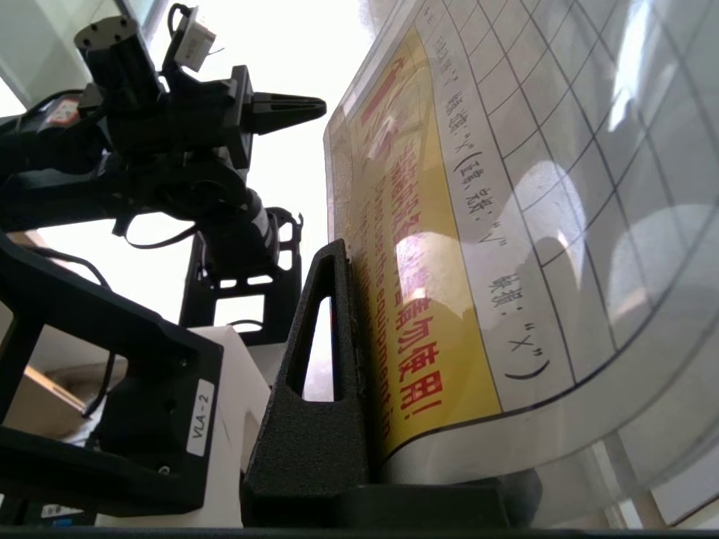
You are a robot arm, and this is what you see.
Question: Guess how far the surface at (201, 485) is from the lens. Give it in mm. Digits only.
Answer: 228

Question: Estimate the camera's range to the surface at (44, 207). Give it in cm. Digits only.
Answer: 48.4

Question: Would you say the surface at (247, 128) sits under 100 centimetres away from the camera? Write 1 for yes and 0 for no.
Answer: 1

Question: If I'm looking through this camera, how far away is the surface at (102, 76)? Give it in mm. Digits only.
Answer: 384

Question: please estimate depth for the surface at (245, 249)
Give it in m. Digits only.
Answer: 0.562

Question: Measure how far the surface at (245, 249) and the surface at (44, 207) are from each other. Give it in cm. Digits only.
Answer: 21.6

